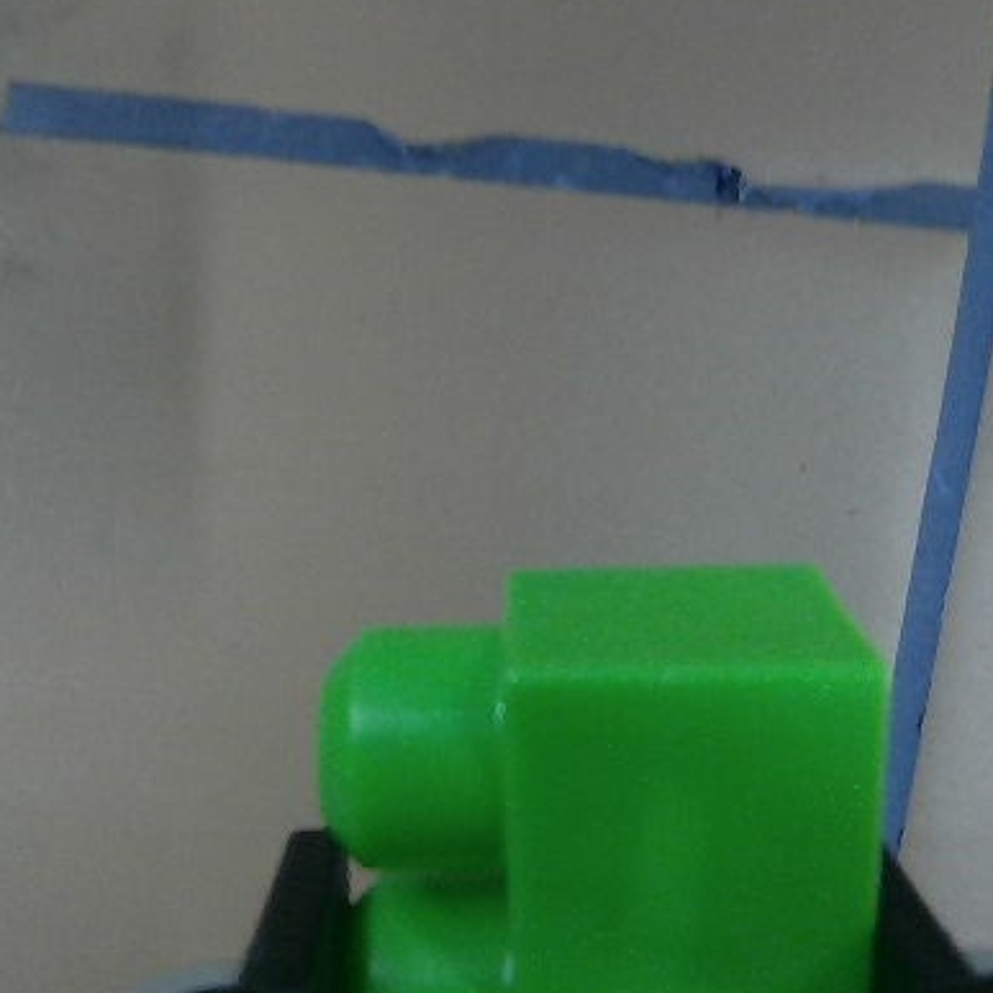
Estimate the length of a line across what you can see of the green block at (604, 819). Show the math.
Real span ~ 5.9 cm
Endpoints: (329, 819), (878, 819)
Span in the image = 878 - 329 = 549 px
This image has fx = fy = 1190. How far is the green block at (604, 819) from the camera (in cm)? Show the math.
Distance = focal length * real span / span in the image = 1190 * 5.9 / 549 = 12.8 cm
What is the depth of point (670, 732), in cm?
12.0
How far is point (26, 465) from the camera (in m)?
0.253
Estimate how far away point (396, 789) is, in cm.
12.9
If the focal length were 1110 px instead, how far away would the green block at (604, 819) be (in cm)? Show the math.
Distance = focal length * real span / span in the image = 1110 * 5.9 / 549 = 11.9 cm
